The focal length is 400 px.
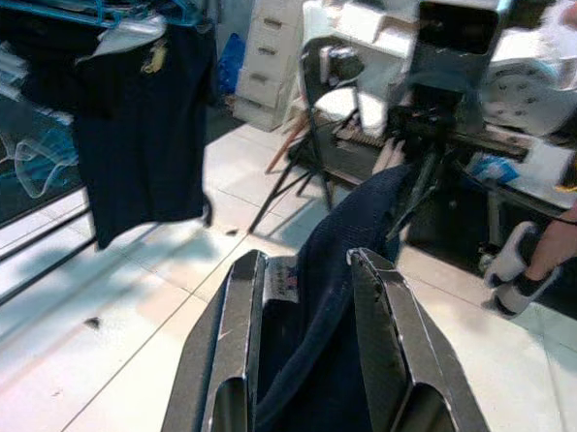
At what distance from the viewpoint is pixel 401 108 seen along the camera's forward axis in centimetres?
24.1

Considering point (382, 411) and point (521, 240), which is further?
point (521, 240)

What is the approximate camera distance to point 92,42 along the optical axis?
29.68 inches

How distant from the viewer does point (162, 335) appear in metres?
1.036

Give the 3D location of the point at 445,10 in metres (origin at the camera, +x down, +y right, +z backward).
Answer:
(-0.105, 0.080, -0.199)

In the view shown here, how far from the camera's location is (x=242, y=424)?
67 mm

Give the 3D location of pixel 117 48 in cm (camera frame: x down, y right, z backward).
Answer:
(-33.9, -34.6, -78.4)

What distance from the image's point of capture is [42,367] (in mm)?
915

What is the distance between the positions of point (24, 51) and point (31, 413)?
2.471 feet

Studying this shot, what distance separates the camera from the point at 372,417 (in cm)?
8.1

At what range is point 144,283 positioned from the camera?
1.164m

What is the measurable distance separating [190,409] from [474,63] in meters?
0.226

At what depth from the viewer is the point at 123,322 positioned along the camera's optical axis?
1.043 metres

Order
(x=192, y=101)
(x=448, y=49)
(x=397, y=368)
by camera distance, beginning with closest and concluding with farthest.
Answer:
1. (x=397, y=368)
2. (x=448, y=49)
3. (x=192, y=101)

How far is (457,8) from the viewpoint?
194 mm

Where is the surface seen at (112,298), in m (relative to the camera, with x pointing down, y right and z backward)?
(0.231, -0.493, -1.095)

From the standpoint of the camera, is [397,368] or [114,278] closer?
[397,368]

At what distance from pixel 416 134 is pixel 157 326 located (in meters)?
0.984

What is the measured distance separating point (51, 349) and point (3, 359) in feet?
0.322

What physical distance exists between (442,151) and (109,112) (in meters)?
0.806

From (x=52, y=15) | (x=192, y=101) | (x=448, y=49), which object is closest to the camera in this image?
(x=448, y=49)

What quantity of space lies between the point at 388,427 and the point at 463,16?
7.89 inches

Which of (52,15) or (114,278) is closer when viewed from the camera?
(52,15)
